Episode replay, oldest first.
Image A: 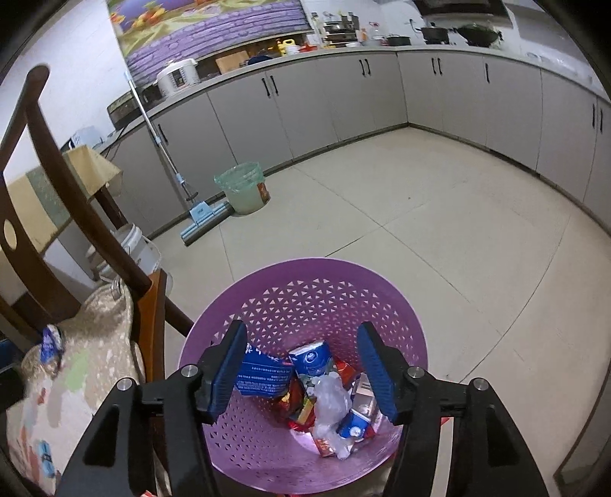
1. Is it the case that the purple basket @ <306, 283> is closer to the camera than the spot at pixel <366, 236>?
Yep.
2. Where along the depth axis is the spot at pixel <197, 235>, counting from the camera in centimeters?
117.4
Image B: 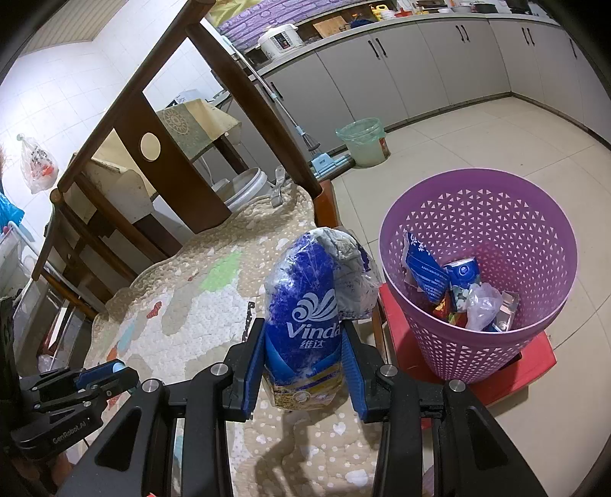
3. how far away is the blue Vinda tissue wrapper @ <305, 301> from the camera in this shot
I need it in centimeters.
9.8
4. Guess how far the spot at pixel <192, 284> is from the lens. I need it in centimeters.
35.6
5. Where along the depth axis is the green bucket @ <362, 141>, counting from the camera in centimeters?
104.6
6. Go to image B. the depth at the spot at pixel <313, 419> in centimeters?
12.5
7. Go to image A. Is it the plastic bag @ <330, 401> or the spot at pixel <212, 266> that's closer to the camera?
plastic bag @ <330, 401>
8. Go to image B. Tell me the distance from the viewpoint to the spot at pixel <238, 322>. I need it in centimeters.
23.2
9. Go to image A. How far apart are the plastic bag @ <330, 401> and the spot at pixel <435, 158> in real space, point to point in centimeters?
146.9
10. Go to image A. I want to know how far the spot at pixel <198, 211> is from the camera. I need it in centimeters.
116.0
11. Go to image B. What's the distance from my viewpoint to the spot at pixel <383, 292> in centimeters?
45.9
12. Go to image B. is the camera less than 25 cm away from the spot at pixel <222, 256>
Nope.
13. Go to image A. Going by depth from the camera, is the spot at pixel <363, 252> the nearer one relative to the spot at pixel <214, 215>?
Yep.
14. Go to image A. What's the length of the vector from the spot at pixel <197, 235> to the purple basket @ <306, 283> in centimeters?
109.3
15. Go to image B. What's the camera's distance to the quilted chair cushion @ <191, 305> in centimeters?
30.9
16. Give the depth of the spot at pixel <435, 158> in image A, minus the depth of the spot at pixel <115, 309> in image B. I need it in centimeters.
66.5
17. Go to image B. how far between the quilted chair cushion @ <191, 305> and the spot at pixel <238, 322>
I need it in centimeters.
12.1
